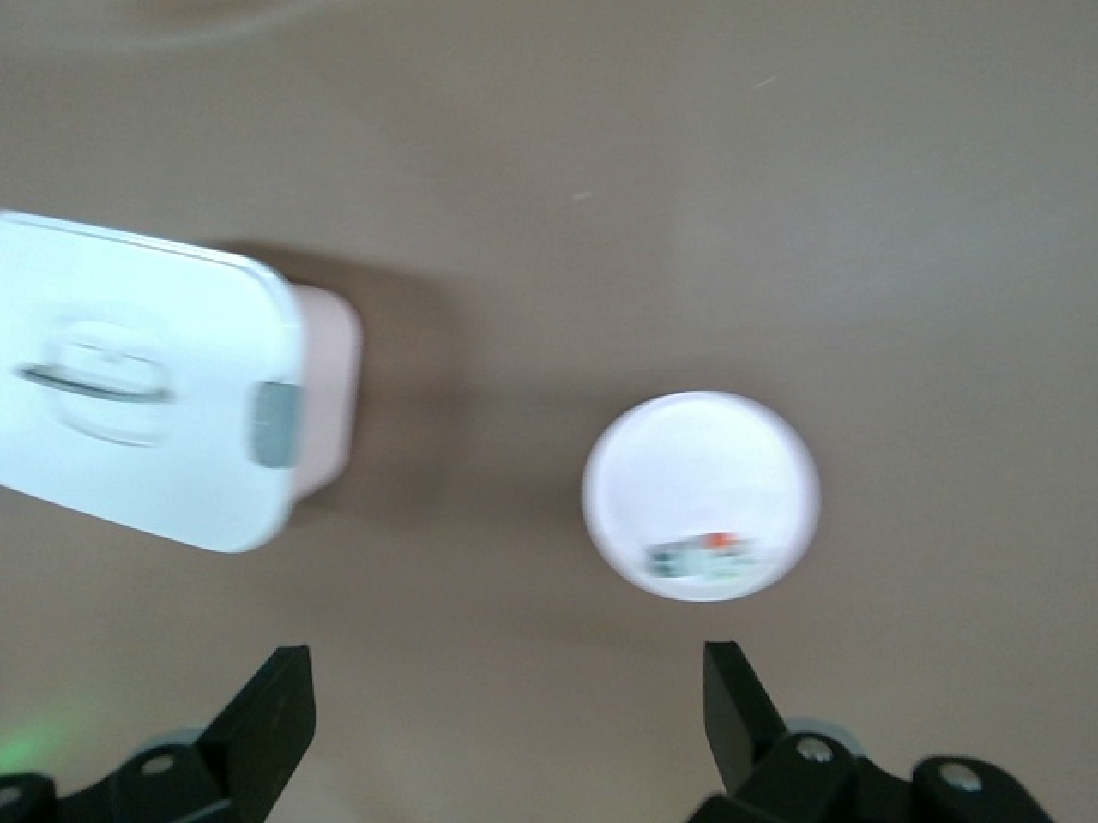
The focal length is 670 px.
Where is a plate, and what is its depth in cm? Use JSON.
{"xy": [695, 451], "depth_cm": 57.0}
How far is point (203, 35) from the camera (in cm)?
63.5
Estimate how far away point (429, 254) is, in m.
0.610
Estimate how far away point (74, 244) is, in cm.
51.8
